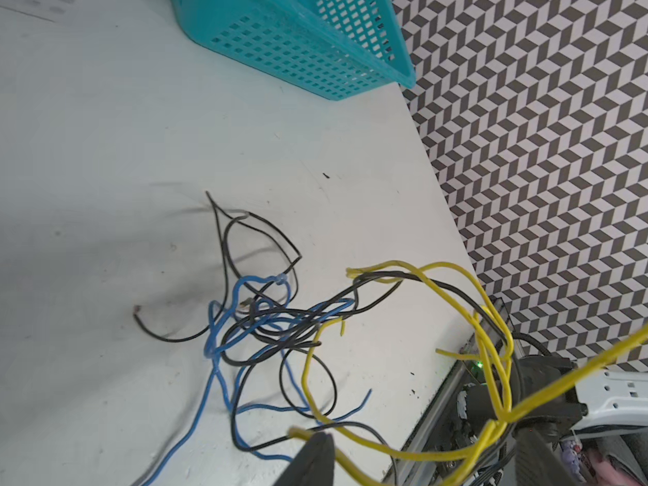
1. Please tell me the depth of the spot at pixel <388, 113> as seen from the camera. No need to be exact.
about 24 inches
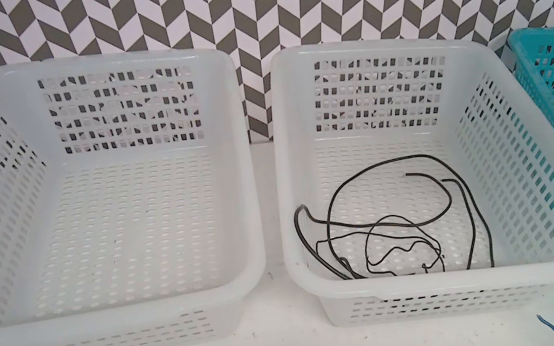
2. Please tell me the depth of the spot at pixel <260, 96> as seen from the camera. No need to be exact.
about 23 inches
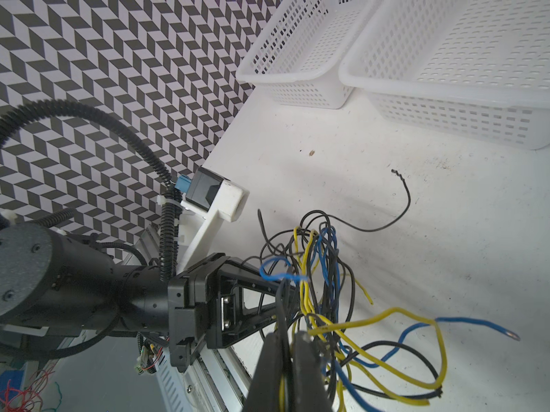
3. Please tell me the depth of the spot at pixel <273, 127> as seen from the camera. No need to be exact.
about 22 inches
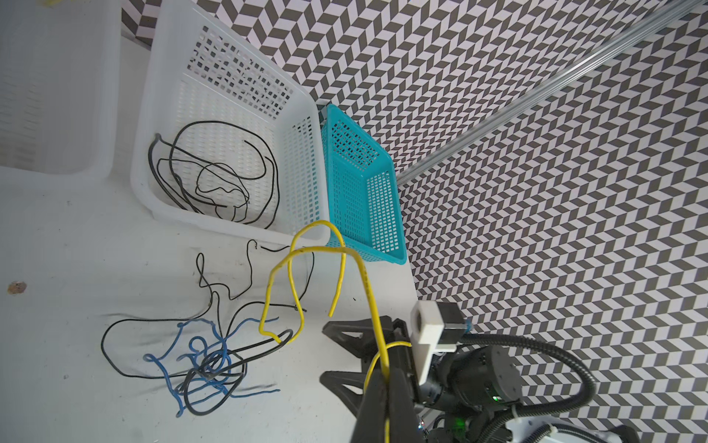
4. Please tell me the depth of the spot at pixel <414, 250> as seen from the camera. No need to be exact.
about 37 inches
